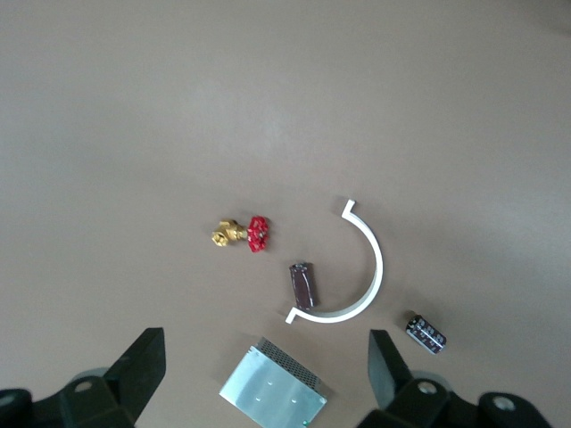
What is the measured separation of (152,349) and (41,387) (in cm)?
66.9

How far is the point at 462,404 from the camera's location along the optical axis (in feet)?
0.34

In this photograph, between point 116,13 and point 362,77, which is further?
point 116,13

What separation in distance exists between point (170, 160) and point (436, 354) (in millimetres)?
481

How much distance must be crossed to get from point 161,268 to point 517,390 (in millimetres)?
547

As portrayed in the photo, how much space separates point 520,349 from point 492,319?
5.3 cm

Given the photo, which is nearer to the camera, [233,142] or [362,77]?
[362,77]

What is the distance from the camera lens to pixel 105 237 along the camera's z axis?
56.2cm

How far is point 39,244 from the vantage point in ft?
1.93

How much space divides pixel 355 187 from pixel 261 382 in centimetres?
30.9

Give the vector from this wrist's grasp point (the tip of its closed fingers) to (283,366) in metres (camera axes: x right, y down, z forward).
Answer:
(0.003, 0.152, 0.331)

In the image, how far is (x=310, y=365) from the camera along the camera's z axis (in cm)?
52.1

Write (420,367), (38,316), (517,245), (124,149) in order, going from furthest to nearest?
(38,316), (124,149), (420,367), (517,245)

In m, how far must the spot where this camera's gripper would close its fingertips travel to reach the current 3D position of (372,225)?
0.35

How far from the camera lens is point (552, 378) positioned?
461mm

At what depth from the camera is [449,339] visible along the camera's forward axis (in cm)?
48.0

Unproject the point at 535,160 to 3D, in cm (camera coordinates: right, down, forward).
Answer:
(31.5, -7.3, 43.6)

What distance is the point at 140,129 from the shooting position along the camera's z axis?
531 millimetres

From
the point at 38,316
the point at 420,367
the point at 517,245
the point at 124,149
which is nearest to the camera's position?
the point at 517,245

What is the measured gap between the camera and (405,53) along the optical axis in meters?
0.45

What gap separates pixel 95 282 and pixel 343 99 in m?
0.49

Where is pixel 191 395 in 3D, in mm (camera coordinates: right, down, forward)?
(-159, 292, 565)

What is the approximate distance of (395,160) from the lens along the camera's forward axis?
0.47 metres

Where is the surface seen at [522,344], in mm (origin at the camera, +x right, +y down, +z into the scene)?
(316, 172, 463)

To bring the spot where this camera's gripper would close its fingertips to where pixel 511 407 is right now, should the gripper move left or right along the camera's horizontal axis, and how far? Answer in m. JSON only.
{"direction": "right", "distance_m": 0.071}

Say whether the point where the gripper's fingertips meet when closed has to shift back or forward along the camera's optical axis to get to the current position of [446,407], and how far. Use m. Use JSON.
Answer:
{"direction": "back", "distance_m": 0.067}

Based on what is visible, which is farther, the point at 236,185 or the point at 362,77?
the point at 236,185
